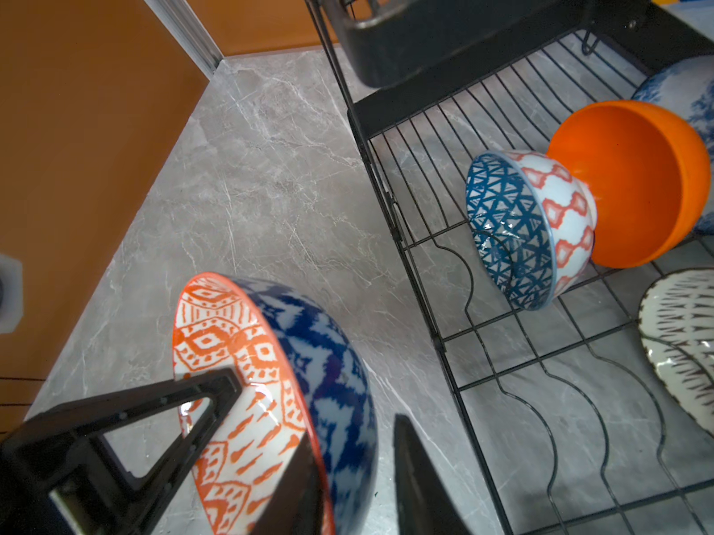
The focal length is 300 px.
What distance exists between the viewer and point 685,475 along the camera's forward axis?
20.3cm

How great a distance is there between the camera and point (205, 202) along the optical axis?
456 millimetres

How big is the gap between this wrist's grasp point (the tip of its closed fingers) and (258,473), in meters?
0.09

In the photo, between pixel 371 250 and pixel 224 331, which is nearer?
pixel 224 331

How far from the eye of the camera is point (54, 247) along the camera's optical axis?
435mm

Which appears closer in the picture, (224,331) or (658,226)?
(224,331)

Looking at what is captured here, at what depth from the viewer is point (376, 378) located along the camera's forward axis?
11.38 inches

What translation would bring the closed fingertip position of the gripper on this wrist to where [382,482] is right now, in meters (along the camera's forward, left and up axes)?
(0.163, -0.022, -0.122)

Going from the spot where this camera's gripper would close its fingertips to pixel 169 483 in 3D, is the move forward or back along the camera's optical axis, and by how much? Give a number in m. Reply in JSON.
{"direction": "forward", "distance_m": 0.040}

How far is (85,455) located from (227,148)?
1.495 feet

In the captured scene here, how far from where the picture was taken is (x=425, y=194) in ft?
1.11

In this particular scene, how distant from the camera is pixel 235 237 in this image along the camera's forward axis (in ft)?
1.35

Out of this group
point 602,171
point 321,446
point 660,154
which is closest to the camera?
point 321,446

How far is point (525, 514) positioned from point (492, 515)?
0.075 ft

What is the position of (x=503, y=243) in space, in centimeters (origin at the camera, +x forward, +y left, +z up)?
(27.5, -13.5, 2.1)

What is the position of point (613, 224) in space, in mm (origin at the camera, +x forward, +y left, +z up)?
(234, -202, 32)

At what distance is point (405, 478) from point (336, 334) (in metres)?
0.04

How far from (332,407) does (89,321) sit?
53.5 cm

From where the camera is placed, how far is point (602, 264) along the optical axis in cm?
23.4

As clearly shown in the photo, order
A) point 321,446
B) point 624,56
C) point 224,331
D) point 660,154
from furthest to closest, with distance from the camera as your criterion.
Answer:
point 624,56 > point 660,154 > point 224,331 > point 321,446

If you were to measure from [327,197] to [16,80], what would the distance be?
1.419 feet

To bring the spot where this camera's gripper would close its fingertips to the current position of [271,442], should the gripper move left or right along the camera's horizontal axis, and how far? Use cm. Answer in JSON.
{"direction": "left", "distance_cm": 4.4}

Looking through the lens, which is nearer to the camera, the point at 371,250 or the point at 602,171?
the point at 602,171

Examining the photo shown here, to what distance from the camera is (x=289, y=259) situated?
370 millimetres

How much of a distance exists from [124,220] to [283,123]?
0.32m

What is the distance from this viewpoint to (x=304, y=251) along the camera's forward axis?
0.37m

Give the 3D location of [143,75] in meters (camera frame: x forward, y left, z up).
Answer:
(0.528, 0.379, 0.320)
